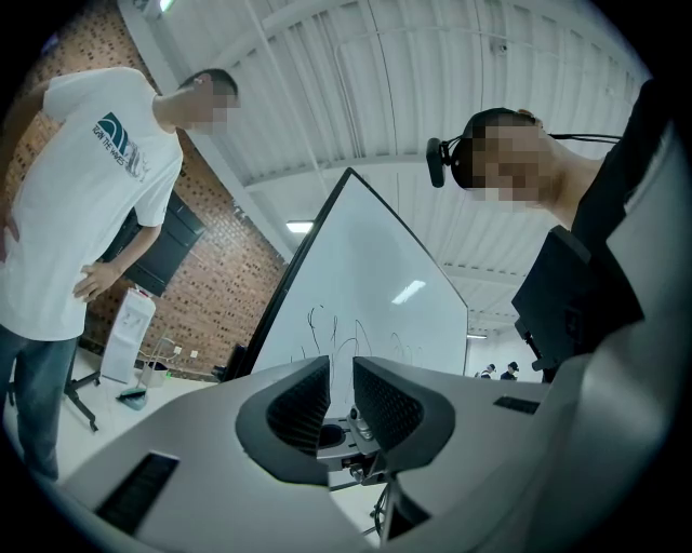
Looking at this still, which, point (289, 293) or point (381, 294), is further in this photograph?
point (381, 294)

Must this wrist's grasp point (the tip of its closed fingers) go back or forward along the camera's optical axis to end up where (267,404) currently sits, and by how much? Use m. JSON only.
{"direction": "back", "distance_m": 0.050}

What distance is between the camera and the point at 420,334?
0.533 meters

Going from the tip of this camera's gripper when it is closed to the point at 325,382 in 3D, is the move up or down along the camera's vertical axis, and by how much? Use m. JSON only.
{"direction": "down", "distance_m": 0.023}

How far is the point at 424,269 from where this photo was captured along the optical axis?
64.7 cm

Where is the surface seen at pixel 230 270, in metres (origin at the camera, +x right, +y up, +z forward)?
(-1.647, 0.061, 2.106)

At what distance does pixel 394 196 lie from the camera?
176.3 cm

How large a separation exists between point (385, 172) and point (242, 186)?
2.008 meters

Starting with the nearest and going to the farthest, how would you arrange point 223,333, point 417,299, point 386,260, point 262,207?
1. point 386,260
2. point 417,299
3. point 223,333
4. point 262,207

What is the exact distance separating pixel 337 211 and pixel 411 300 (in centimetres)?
37.9

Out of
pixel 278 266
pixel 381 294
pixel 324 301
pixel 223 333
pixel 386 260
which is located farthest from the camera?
pixel 278 266

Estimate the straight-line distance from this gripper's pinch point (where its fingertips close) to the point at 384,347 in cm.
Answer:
34.9

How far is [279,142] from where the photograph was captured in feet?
4.875

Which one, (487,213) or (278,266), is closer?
(487,213)

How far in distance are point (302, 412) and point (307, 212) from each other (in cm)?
251.4

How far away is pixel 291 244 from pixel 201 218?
1.723 m

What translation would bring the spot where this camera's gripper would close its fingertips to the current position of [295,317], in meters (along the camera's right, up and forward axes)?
(-0.097, -0.025, 0.179)

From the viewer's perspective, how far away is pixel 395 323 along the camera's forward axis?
18.00 inches

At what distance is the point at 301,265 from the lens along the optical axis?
317mm

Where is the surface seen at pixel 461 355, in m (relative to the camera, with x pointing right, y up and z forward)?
(0.704, -0.489, 0.796)

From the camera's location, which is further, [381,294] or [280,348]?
[381,294]

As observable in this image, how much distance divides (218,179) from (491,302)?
5.363m

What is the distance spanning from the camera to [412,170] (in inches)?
50.25

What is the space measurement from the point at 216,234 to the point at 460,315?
270.8 cm

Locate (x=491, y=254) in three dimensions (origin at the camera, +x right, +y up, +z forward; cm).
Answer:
(216.1, 29.9, 190.1)

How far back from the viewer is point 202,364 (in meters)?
1.674

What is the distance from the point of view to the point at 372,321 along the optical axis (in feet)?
1.326
